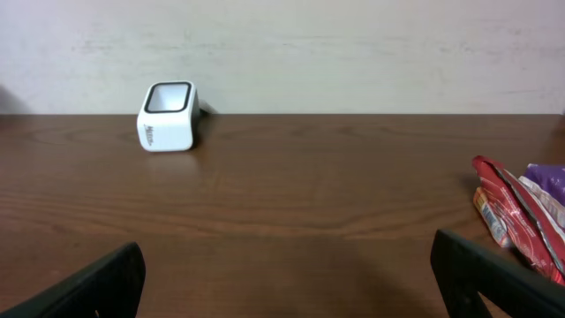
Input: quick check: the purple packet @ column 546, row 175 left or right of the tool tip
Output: Right.
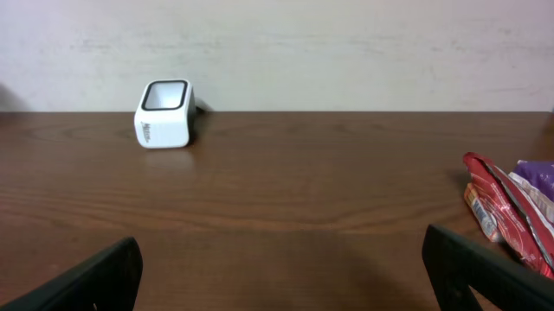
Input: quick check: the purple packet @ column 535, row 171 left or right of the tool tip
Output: Right.
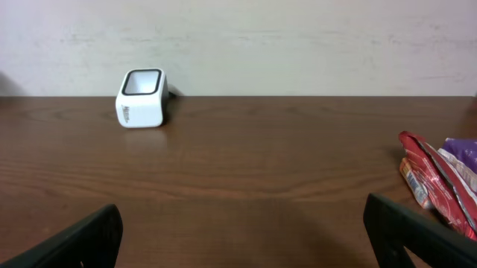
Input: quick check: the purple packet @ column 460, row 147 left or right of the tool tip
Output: Right.
